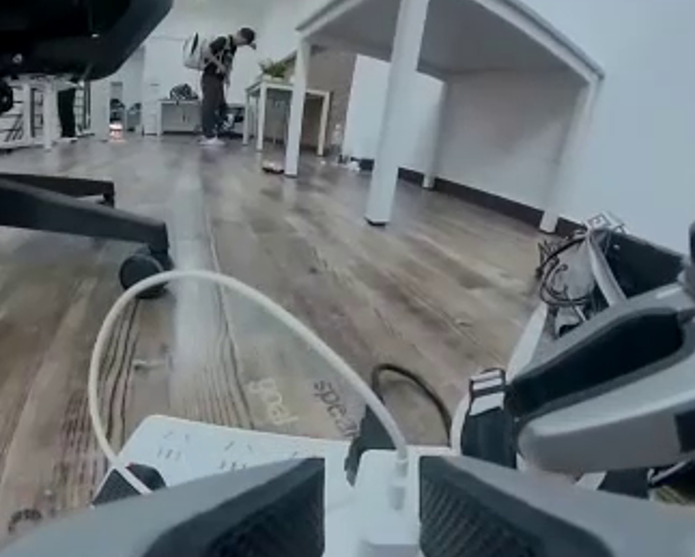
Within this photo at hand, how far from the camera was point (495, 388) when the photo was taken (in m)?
0.241

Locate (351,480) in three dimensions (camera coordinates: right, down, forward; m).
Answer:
(0.001, 0.118, 0.170)

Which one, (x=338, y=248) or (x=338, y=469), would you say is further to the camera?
(x=338, y=248)

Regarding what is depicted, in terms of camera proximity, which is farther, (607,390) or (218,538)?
(607,390)

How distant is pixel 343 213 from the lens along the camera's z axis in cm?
98.6

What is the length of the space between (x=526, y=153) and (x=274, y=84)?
2774 mm

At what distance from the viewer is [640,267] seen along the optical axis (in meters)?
0.453

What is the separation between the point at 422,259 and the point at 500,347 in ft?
1.072

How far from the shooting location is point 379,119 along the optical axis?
2358mm

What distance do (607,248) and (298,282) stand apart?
0.539 metres

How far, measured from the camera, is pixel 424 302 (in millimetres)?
488

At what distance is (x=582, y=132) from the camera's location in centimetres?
112.8

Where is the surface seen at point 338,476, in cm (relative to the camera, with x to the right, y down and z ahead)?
(-0.7, 11.9, 17.6)

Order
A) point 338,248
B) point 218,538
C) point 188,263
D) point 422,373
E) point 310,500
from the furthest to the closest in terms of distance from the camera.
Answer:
1. point 338,248
2. point 188,263
3. point 422,373
4. point 310,500
5. point 218,538

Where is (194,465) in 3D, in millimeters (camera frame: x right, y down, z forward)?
(-93, 109, 168)

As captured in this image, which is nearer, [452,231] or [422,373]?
[422,373]

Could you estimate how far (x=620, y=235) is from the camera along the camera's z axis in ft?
1.544

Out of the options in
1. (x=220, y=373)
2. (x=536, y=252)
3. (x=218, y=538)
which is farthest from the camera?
(x=536, y=252)

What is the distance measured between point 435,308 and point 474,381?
21.9cm

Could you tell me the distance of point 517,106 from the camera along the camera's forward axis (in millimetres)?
1407

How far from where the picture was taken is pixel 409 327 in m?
0.410

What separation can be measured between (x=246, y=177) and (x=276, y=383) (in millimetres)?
1355

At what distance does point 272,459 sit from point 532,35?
1.290 metres
